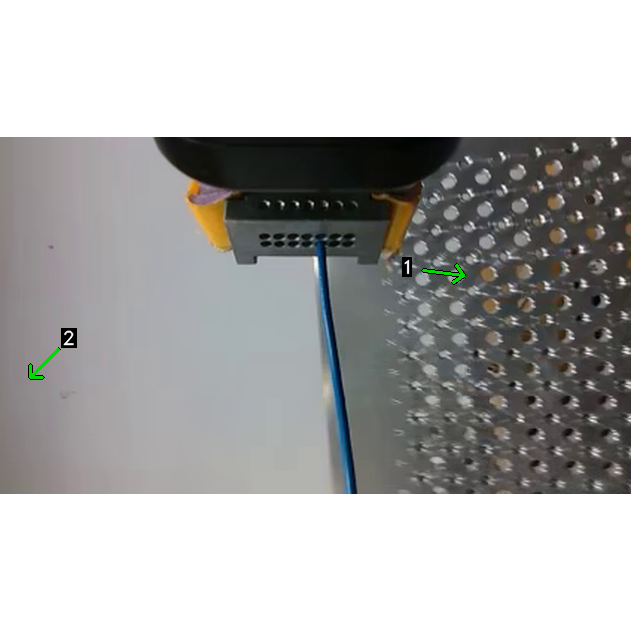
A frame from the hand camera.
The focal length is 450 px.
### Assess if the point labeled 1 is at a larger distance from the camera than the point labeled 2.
no

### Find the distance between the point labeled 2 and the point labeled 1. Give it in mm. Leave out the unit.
361

